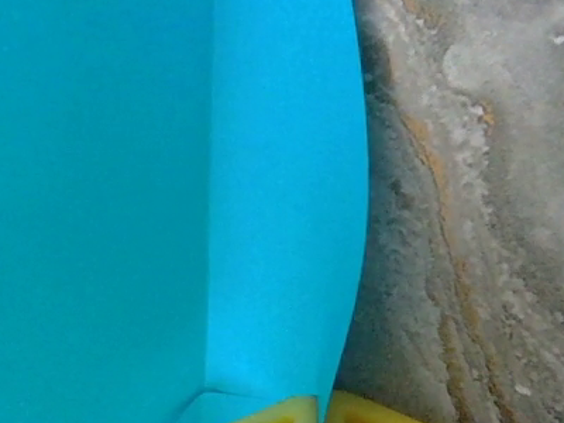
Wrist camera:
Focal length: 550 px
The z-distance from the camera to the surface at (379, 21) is 2.9 inches.
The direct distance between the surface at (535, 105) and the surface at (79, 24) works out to 2.4 inches.
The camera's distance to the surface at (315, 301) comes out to 3.2 inches.
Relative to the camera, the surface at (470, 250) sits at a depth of 2.8 inches.
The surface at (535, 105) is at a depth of 2.5 inches.
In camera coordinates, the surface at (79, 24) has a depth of 3.0 inches.
